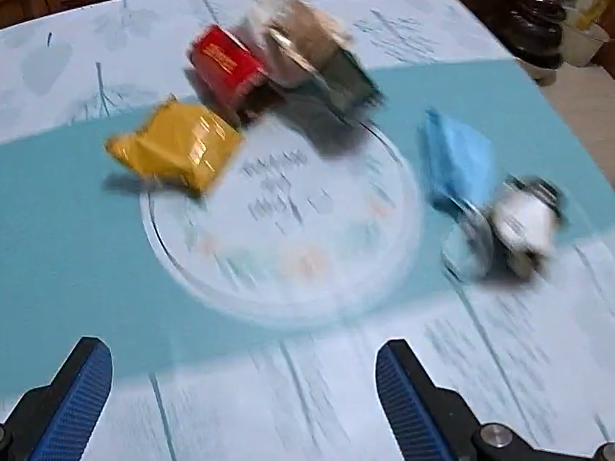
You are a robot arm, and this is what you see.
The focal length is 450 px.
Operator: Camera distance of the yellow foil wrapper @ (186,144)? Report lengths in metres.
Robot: about 0.345 m
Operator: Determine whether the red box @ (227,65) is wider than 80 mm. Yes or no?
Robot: no
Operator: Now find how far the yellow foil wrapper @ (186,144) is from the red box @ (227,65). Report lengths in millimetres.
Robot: about 82 mm
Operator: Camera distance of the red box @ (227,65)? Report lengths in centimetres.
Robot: about 37.0 cm
